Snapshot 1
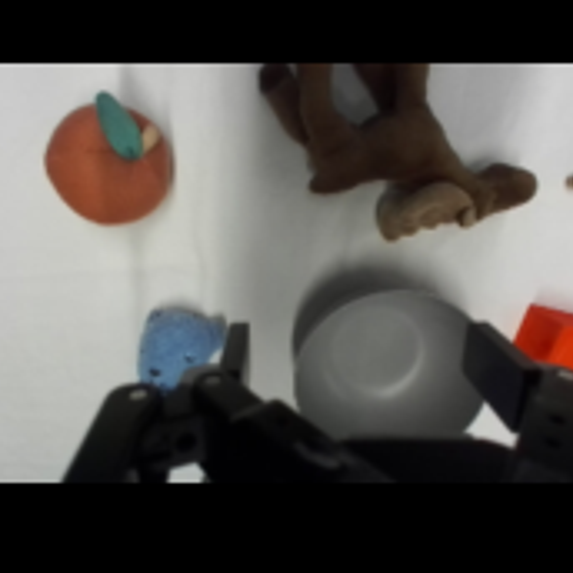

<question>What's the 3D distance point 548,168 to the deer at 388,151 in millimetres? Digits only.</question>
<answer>172</answer>
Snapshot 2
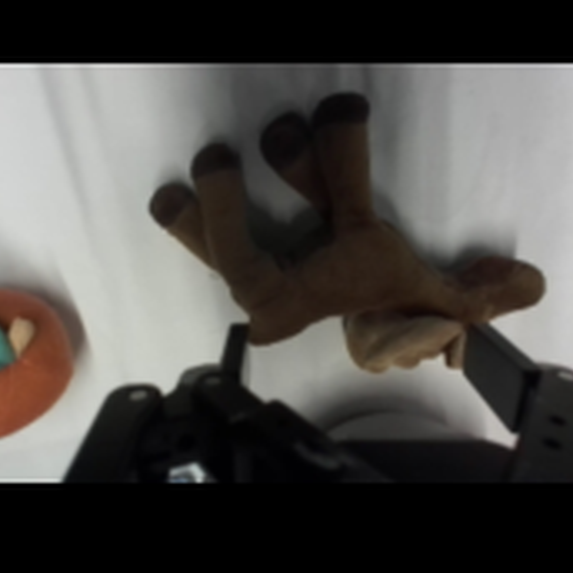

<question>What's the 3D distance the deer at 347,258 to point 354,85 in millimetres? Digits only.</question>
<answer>108</answer>
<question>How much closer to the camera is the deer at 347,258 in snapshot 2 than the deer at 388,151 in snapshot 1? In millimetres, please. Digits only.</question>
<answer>87</answer>
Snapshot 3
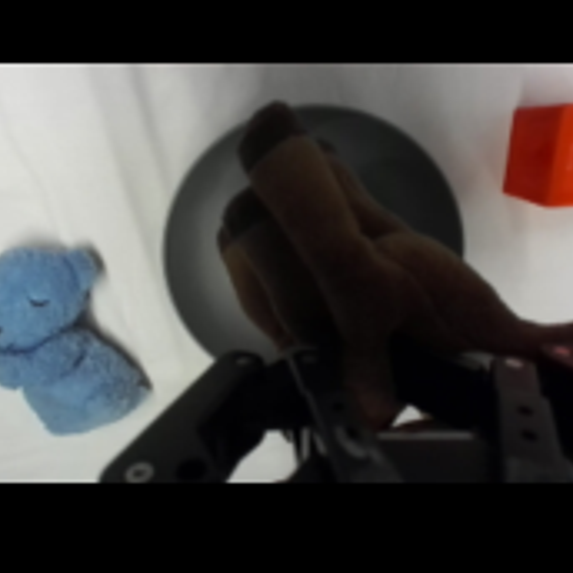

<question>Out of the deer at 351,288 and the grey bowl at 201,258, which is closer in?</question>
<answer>deer</answer>
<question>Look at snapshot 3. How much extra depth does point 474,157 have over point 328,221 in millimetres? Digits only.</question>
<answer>149</answer>
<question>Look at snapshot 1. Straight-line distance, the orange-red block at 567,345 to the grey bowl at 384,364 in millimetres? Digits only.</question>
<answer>164</answer>
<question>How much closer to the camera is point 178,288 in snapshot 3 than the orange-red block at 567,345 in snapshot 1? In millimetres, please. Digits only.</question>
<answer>112</answer>
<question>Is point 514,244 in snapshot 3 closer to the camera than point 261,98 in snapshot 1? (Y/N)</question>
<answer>Y</answer>
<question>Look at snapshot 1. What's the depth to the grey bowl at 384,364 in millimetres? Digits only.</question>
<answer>422</answer>
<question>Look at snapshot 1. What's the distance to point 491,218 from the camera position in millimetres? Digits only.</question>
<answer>381</answer>
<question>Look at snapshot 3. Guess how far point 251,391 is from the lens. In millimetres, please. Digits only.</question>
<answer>112</answer>
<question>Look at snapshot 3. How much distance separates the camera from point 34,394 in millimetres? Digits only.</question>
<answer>290</answer>
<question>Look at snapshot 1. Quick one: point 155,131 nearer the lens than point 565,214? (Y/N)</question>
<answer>Y</answer>
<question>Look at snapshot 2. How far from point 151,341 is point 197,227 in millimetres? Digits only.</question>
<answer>102</answer>
